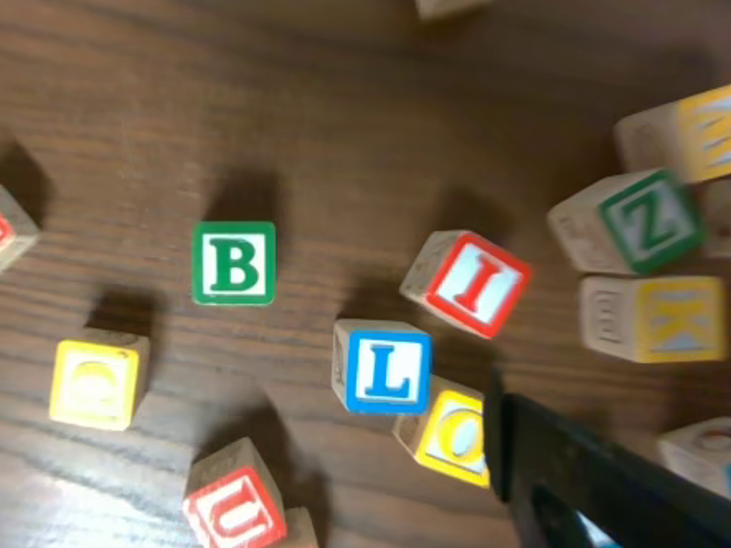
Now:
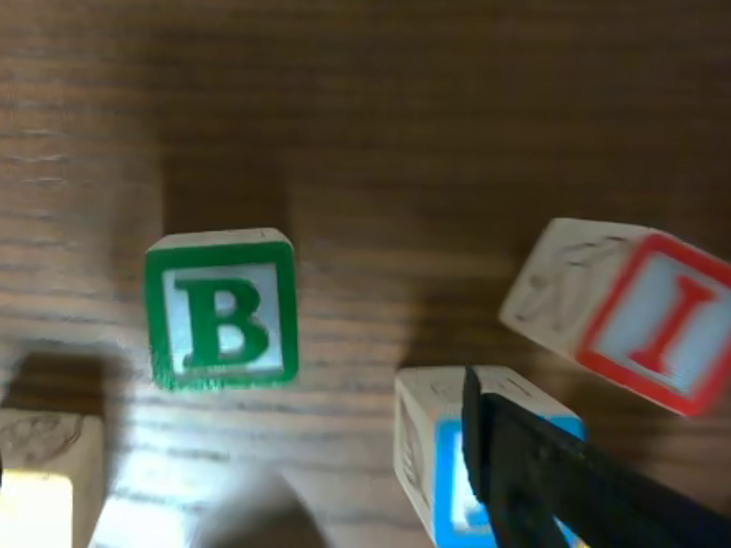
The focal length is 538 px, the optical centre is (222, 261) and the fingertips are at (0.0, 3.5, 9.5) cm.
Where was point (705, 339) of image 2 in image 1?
[496, 293]
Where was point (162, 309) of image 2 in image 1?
[201, 256]
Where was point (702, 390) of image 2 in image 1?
[494, 321]
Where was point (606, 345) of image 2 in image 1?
[443, 293]
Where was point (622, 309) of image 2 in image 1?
[452, 273]
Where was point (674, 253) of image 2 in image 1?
[478, 244]
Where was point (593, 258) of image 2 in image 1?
[442, 248]
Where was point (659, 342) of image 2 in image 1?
[471, 293]
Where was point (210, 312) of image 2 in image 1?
[227, 259]
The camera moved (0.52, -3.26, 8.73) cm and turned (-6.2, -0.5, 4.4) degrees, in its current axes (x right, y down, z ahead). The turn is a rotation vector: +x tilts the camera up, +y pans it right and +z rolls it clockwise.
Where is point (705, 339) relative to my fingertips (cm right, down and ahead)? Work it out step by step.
In image 1: (496, 293)
Lens distortion: small
Corrected for the turn = (496, 293) rotated by (6.2, 0.5, -4.4) degrees = (502, 213)
Parallax in x = 502 - 705 = -203 px
Pixels from centre = 502 - 222 = 280 px
Depth = (focal length * move right - pixels from centre * move ahead) / parallax = (538 * 0.52 - 280 * 8.73) / (-203) = (279.76 - 2444.4) / (-203) = -2164.64 / (-203) = 10.7 cm
Right of the camera: about 9.8 cm
Down from the camera: about 1.5 cm
Offset = (right, down, depth) - fingertips = (9.8, 1.5, 10.7) - (0.0, 3.5, 9.5) = (9.8, -2.0, 1.2) cm
Between the fingers? no
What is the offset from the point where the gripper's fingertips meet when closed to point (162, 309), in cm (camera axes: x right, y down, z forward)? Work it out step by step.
In image 1: (201, 256)
Lens distortion: small
Corrected for the turn = (201, 256) rotated by (6.2, 0.5, -4.4) degrees = (203, 199)
Parallax in y = 199 - 309 = -110 px
Pixels from centre = 199 - 261 = -62 px
Depth = (focal length * move down - pixels from centre * move ahead) / parallax = (538 * (-3.26) - (-62) * 8.73) / (-110) = (-1753.88 - (-541.26)) / (-110) = -1212.62 / (-110) = 11.0 cm
Right of the camera = (x - centre x) * depth / focal length = (162 - 222) * 11.0 / 538 = -1.2 cm
Down from the camera = (y - centre y) * depth / focal length = (309 - 261) * 11.0 / 538 = 1.0 cm
Offset = (right, down, depth) - fingertips = (-1.2, 1.0, 11.0) - (0.0, 3.5, 9.5) = (-1.2, -2.5, 1.5) cm
Between the fingers? no
